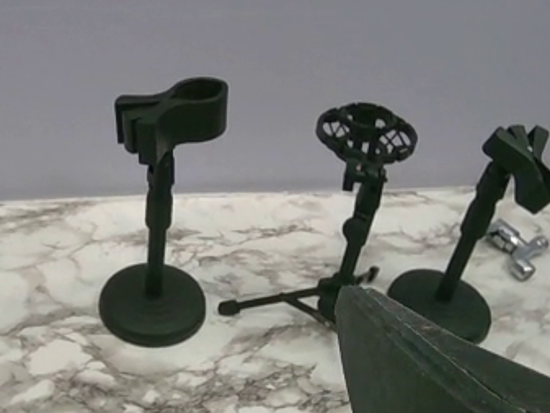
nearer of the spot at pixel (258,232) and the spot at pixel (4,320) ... spot at pixel (4,320)
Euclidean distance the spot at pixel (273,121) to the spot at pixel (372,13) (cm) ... 16.8
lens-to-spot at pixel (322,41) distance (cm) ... 76.0
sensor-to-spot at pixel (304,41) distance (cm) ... 75.4
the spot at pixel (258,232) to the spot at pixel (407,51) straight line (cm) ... 28.1
